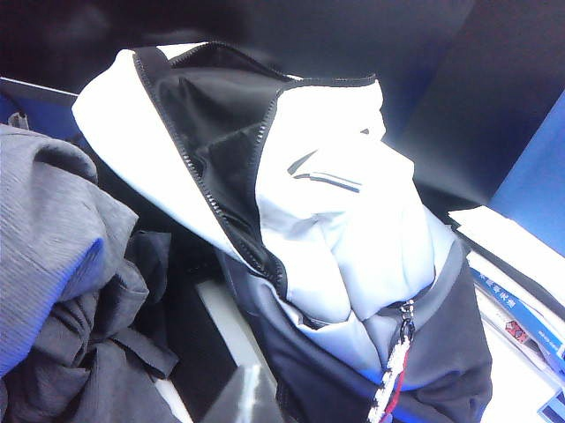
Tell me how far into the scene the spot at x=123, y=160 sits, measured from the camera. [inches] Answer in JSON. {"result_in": 12.1}
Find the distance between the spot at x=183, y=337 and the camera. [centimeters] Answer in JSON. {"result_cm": 36.8}
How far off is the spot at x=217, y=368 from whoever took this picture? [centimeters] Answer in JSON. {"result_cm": 35.3}
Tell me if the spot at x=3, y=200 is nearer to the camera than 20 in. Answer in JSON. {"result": true}
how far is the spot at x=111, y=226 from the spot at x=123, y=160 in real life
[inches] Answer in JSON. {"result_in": 3.3}
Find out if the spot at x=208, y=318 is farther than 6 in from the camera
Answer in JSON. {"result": true}
